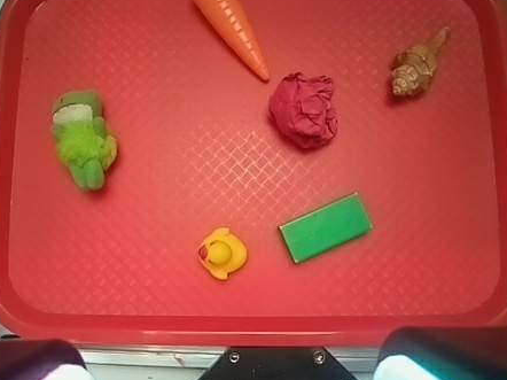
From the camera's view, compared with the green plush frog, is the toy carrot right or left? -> right
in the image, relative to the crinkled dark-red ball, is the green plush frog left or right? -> left
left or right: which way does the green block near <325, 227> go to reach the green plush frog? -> left
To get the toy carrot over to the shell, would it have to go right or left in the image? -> right
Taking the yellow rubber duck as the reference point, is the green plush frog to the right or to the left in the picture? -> left
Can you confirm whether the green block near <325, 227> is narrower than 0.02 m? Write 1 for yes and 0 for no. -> 0
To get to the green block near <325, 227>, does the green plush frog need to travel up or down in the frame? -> down
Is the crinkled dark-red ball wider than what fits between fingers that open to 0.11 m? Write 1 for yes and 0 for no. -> 0
